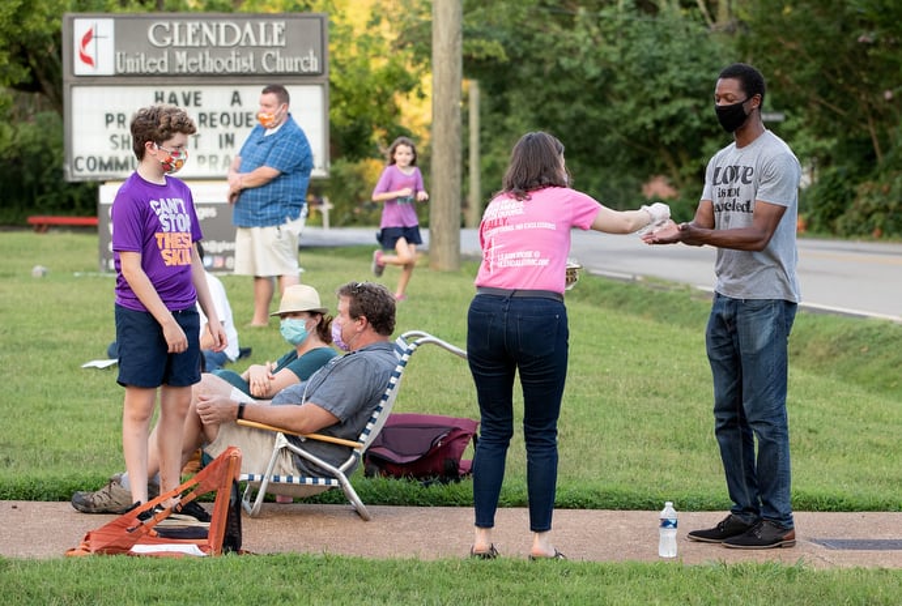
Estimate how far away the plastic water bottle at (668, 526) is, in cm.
1018.2
